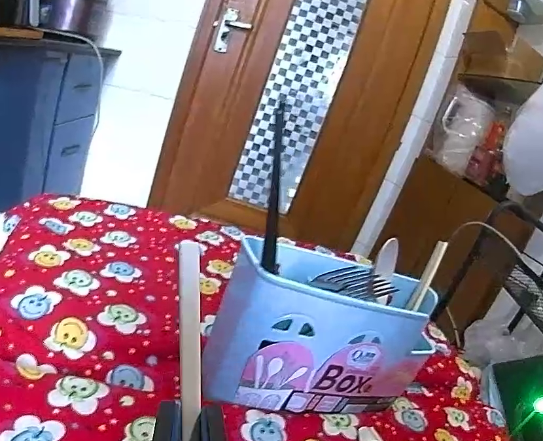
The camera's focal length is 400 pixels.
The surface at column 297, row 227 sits 167.4 centimeters from the camera.
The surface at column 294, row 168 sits 159.9 centimeters from the camera.
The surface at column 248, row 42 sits 140.9 centimeters from the camera.
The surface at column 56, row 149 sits 116.2 centimeters from the camera.
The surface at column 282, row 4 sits 136.8 centimeters from the camera.
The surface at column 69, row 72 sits 105.5 centimeters from the camera.
